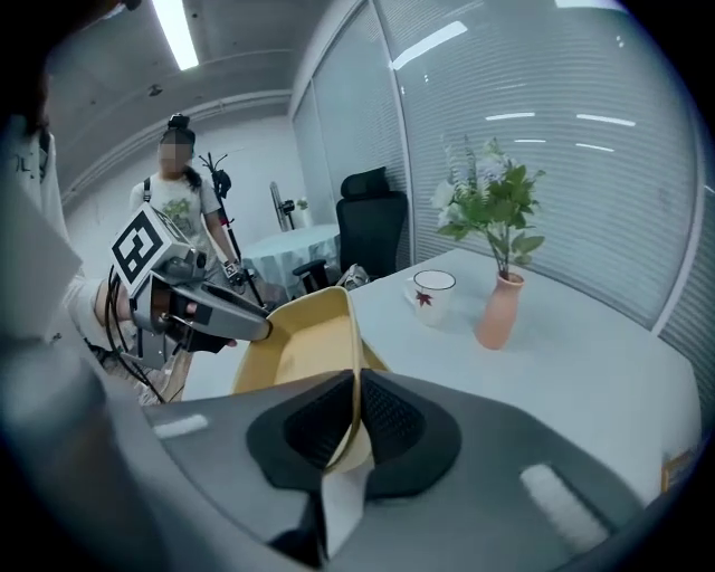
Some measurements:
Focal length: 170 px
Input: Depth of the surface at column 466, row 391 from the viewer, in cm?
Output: Depth: 19.4 cm.
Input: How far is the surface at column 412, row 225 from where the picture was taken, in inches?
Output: 34.2 in from the camera.
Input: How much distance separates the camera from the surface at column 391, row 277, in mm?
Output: Close to 523 mm.
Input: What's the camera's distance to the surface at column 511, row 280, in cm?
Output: 19.8 cm.
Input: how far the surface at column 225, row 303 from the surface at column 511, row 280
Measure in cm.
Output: approx 36.1 cm
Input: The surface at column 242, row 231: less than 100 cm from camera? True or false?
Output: False
